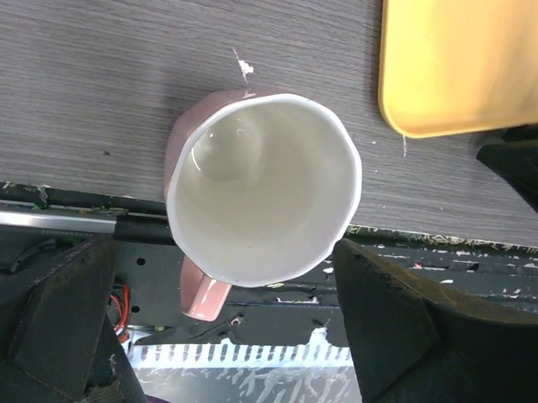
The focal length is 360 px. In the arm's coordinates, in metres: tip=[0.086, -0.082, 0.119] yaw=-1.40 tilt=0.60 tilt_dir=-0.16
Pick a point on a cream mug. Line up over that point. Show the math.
Cream mug: at (263, 172)
Where the gripper would land: (204, 211)
Offset right in the image ≈ 0.052 m
Offset up in the image ≈ 0.005 m
Image right, in the arm's axes = (cos(yaw), sin(yaw)) = (cos(-1.40), sin(-1.40)) = (0.170, -0.985)
Image up, in the arm's axes = (-sin(yaw), cos(yaw)) = (0.985, 0.170)
Move = offset right × image right + offset up × image up = 0.052 × (0.170, -0.985) + 0.005 × (0.985, 0.170) = (0.014, -0.050) m
Target = tip + move = (0.086, -0.082) + (0.014, -0.050) = (0.100, -0.132) m
Distance to move = √(0.014² + (-0.050)²) = 0.052 m
Lined up before the move (within 0.02 m)? 0.052 ≥ 0.02, so no
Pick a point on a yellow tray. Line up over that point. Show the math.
Yellow tray: at (481, 71)
Where the gripper would land: (204, 211)
Offset right in the image ≈ 0.219 m
Offset up in the image ≈ 0.075 m
Image right, in the arm's axes = (cos(yaw), sin(yaw)) = (cos(-1.40), sin(-1.40)) = (0.170, -0.985)
Image up, in the arm's axes = (-sin(yaw), cos(yaw)) = (0.985, 0.170)
Move = offset right × image right + offset up × image up = 0.219 × (0.170, -0.985) + 0.075 × (0.985, 0.170) = (0.111, -0.203) m
Target = tip + move = (0.086, -0.082) + (0.111, -0.203) = (0.197, -0.285) m
Distance to move = √(0.111² + (-0.203)²) = 0.231 m
Lined up before the move (within 0.02 m)? 0.231 ≥ 0.02, so no
